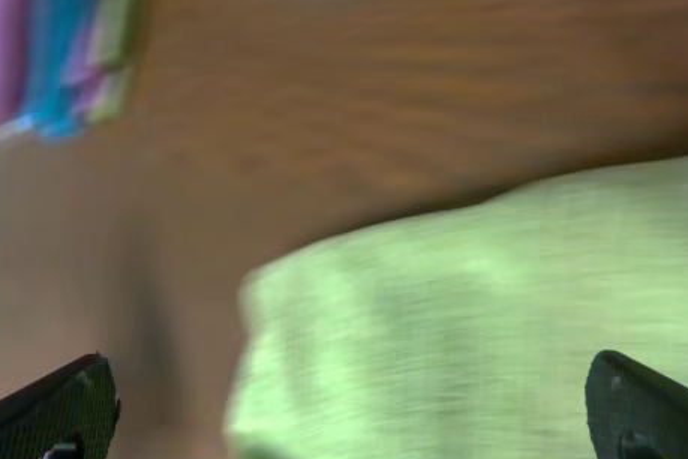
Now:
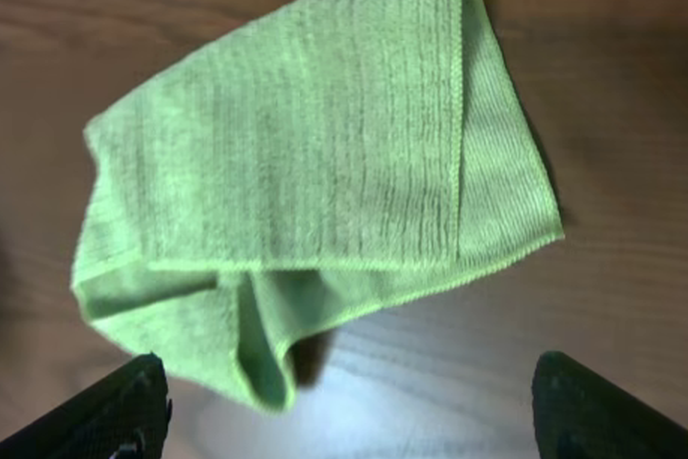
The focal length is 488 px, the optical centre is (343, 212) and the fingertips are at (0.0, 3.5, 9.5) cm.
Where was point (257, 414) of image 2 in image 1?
out of view
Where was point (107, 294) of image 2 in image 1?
[260, 448]
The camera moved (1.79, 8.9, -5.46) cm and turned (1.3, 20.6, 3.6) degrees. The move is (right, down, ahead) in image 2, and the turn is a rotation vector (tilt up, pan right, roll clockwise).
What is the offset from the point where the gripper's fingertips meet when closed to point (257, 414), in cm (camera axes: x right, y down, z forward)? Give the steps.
Match in image 1: out of view, so can't triangulate
Estimated depth ≈ 26.8 cm
Right of the camera = (x - centre x) × depth / focal length = (257 - 343) × 26.8 / 488 = -4.7 cm
Down from the camera = (y - centre y) × depth / focal length = (414 - 212) × 26.8 / 488 = 11.1 cm
From the fingertips = (right, down, depth) - fingertips = (-4.7, 11.1, 26.8) - (0.0, 3.5, 9.5) = (-4.7, 7.6, 17.3) cm
Between the fingers? no
